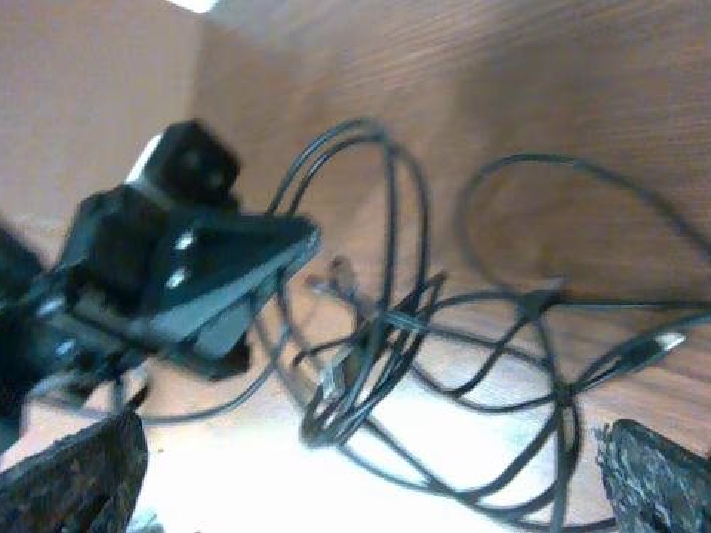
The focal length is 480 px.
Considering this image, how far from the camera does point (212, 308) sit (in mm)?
220

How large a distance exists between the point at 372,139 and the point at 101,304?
8.99 inches

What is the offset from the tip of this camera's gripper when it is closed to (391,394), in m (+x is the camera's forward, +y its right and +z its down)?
(0.228, 0.020, 0.052)

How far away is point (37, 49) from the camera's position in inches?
29.33

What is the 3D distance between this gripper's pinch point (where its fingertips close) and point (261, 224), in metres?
0.15

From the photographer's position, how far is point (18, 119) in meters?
0.74

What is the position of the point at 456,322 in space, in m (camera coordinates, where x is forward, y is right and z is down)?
(0.284, 0.061, 0.033)

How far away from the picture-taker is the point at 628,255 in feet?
0.67

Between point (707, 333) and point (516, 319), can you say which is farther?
point (516, 319)

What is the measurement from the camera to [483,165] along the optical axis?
282mm

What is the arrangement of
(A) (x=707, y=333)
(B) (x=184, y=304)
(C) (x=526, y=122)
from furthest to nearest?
(C) (x=526, y=122)
(B) (x=184, y=304)
(A) (x=707, y=333)

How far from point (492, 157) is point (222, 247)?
0.16 m

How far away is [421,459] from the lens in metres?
0.29

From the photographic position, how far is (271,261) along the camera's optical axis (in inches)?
8.39

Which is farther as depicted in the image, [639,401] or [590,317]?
[590,317]

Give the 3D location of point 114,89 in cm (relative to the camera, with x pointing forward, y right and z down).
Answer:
(80.0, -39.2, -29.0)

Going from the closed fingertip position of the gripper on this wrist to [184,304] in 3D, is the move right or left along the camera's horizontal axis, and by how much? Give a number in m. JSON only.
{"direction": "left", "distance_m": 0.079}

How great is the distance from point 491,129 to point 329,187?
0.586 feet

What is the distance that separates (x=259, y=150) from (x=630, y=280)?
0.46m

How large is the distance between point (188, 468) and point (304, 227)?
1.779ft

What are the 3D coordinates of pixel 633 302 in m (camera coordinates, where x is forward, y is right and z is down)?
(0.200, 0.120, 0.016)

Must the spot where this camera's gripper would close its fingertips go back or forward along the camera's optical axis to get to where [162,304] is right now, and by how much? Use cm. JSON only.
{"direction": "forward", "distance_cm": 12.2}

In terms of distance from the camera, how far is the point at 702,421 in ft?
0.57

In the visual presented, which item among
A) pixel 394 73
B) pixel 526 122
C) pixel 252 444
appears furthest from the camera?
pixel 252 444

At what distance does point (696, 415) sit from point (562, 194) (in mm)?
114

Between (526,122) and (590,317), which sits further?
(526,122)

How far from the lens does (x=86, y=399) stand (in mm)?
282
